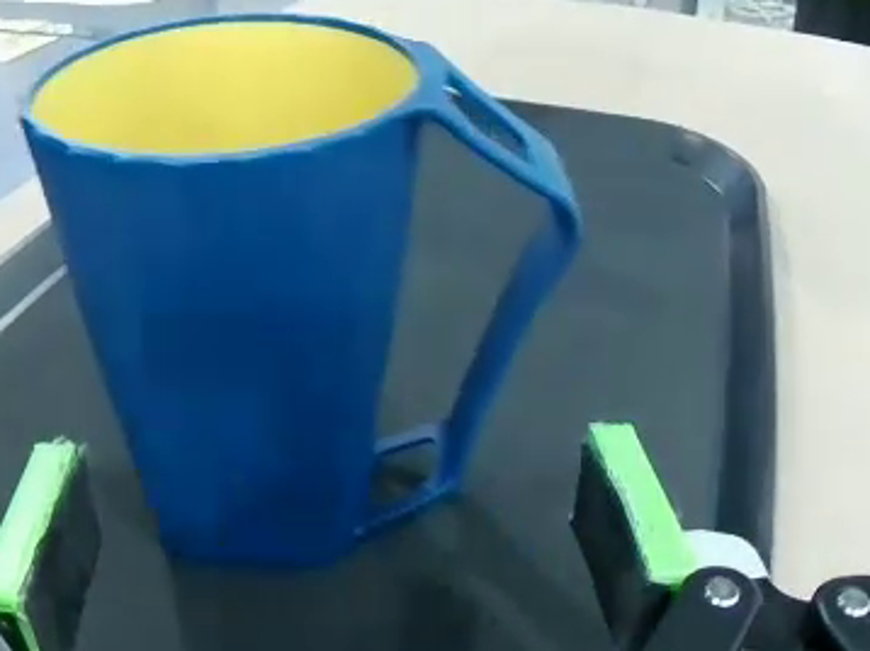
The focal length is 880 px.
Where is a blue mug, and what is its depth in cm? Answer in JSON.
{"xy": [275, 297], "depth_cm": 15.4}
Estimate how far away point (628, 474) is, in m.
0.122
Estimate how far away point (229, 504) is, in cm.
18.8
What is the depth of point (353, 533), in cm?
21.0
